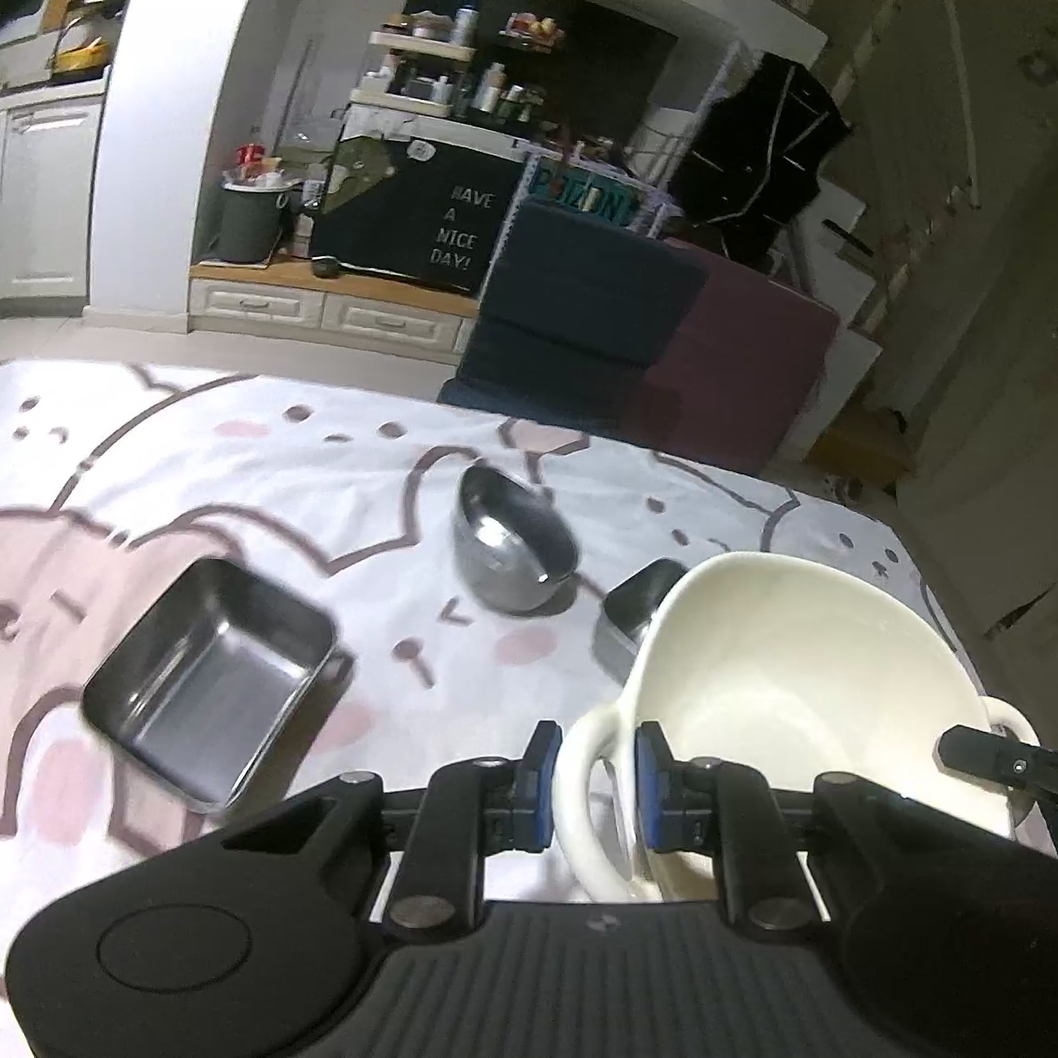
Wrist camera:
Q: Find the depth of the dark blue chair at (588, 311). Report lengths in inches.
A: About 43.2 inches
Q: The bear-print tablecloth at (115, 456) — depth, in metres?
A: About 0.361 metres
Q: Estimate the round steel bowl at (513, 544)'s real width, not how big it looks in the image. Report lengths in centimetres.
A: About 9.2 centimetres
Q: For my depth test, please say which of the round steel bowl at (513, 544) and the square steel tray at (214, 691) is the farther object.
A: The round steel bowl
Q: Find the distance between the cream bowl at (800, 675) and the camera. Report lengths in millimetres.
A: About 220 millimetres
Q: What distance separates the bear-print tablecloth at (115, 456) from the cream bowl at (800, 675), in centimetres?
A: About 50.2 centimetres
